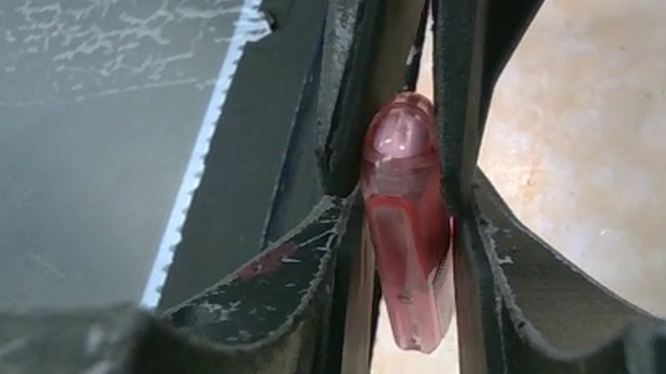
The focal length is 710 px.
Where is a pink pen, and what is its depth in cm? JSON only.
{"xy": [402, 199], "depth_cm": 10.8}
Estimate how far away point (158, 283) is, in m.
0.357
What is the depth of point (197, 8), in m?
0.477
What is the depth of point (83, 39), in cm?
50.7
